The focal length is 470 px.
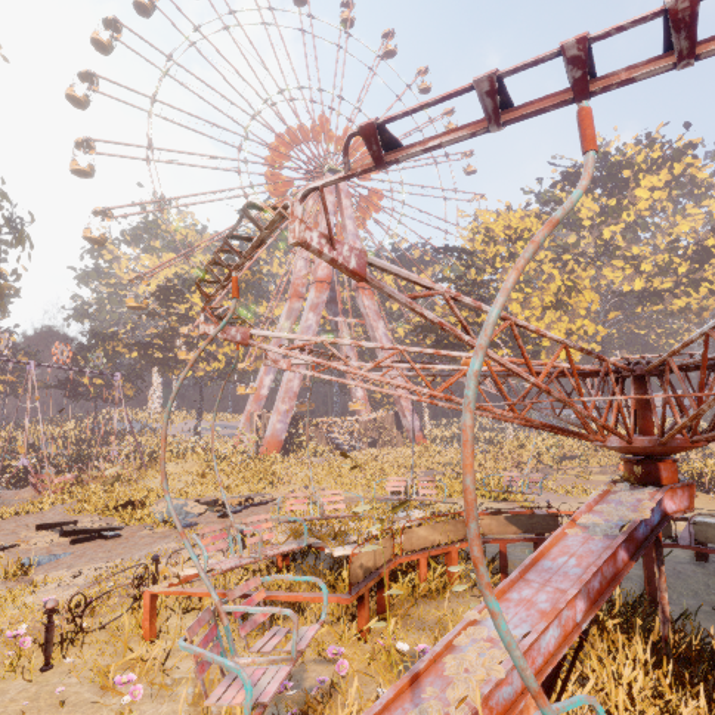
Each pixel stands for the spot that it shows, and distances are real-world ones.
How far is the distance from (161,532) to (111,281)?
7586 cm

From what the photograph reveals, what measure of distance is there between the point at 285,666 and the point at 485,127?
3.12 m

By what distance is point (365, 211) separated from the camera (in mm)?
50896

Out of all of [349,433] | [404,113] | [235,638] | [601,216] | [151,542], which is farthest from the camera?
[601,216]

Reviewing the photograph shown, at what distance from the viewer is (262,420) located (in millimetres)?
39957

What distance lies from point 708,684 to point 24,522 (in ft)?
61.2

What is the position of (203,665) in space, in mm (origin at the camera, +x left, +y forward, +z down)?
(878, 2701, 1753)

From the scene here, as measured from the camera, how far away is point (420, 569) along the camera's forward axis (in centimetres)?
760

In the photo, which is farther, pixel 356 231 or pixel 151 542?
pixel 356 231

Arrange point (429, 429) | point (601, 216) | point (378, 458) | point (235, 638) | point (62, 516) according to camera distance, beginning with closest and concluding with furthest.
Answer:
point (235, 638) < point (62, 516) < point (378, 458) < point (601, 216) < point (429, 429)

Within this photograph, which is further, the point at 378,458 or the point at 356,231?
the point at 356,231

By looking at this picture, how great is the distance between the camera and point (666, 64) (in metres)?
1.50

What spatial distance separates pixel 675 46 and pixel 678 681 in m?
5.55

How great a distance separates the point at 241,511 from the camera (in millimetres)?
16871

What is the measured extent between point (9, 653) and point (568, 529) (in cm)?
648

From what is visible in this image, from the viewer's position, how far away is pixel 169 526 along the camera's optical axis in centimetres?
1480

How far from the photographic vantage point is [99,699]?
495cm

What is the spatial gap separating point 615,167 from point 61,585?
53.2 m

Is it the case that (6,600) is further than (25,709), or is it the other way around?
(6,600)

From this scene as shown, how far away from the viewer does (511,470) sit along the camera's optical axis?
3153cm

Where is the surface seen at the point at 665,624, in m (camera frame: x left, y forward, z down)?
(-3.40, 5.19, 2.94)

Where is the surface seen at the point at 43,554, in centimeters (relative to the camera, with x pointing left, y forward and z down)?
(779, 1182, 490)

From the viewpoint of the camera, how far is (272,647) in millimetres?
3209
